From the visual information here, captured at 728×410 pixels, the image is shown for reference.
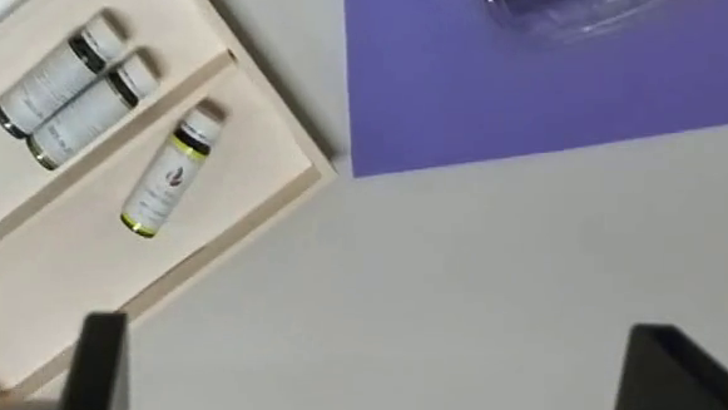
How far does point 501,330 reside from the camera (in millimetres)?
616

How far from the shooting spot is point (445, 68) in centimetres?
54.1

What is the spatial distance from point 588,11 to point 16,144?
0.328 meters

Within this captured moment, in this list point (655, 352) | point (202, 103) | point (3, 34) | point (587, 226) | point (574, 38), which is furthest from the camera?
point (587, 226)

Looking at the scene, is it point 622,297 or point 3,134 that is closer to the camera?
point 3,134

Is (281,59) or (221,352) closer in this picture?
(281,59)

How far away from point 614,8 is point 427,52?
0.353 feet

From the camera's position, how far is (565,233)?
1.975 feet

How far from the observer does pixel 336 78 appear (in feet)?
1.725

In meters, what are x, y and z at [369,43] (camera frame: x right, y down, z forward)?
(0.001, -0.090, 0.524)

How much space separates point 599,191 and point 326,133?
0.178 metres

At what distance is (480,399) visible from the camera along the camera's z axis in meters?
0.632

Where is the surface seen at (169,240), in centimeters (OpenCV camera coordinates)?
(-11.5, 2.1, 53.3)

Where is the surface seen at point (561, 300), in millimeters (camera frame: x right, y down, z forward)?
(124, 62, 619)

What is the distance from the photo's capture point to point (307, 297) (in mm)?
573

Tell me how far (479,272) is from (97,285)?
0.782ft

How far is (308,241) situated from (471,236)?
4.01 inches

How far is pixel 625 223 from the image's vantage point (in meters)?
0.610

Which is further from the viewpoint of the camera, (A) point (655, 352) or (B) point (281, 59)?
(B) point (281, 59)

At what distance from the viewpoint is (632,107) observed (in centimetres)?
58.0

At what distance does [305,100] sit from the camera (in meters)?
0.526

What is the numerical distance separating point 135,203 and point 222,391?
148 millimetres

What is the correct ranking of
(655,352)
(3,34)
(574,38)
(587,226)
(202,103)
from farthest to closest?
(587,226)
(574,38)
(202,103)
(3,34)
(655,352)
